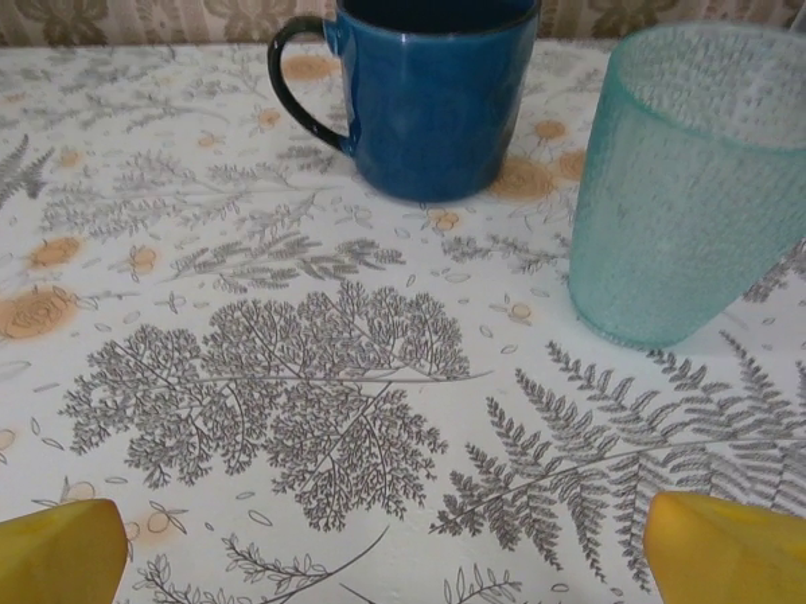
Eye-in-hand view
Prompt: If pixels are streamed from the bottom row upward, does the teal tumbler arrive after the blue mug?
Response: no

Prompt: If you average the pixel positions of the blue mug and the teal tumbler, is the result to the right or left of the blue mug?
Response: right

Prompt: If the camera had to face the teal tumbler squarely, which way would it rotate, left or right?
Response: right

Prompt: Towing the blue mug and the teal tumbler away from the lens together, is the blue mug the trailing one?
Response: no

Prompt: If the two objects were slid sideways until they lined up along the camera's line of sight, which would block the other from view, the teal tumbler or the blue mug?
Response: the teal tumbler

